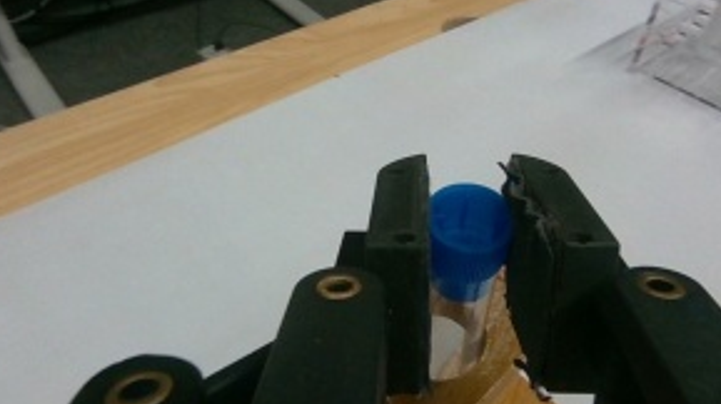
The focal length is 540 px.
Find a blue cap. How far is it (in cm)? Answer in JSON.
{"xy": [470, 210], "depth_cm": 9.0}
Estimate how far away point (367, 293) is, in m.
0.067
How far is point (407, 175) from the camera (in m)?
0.091
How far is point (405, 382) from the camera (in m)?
0.080
